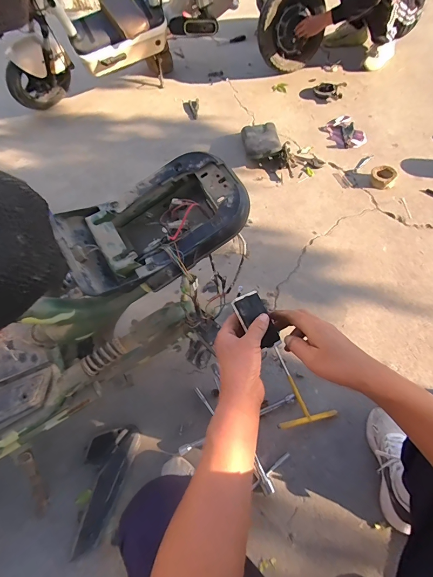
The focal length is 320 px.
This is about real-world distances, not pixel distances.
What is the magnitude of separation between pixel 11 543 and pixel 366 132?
190.5 centimetres

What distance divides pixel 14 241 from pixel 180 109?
5.373ft

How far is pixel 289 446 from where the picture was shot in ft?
2.685

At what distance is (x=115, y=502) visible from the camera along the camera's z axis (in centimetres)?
78.0

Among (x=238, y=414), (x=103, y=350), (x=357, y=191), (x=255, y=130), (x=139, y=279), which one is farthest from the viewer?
(x=255, y=130)

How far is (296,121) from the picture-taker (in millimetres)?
1551

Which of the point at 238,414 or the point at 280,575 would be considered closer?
the point at 238,414

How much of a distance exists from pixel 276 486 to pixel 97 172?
1.473 m

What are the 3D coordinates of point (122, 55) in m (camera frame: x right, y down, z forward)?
(-0.502, -1.244, 1.685)

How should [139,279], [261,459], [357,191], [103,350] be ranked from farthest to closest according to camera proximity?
[357,191] > [261,459] > [103,350] > [139,279]

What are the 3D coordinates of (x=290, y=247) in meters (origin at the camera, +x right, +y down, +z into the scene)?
(0.274, -0.152, 1.177)

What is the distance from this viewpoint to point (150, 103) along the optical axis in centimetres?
178.3

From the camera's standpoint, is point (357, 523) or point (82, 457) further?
point (82, 457)

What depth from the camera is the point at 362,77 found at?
164.3 cm

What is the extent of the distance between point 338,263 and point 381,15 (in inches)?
48.99

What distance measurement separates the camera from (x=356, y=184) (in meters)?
1.291

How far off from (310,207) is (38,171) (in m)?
1.281

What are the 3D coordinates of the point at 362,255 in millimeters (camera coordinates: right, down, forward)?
(516, -115, 1117)

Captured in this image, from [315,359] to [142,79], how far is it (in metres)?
2.106

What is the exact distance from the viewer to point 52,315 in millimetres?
488

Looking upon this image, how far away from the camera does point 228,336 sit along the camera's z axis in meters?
0.421

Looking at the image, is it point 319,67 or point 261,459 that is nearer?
point 261,459

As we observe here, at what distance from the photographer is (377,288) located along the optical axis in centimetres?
104.6
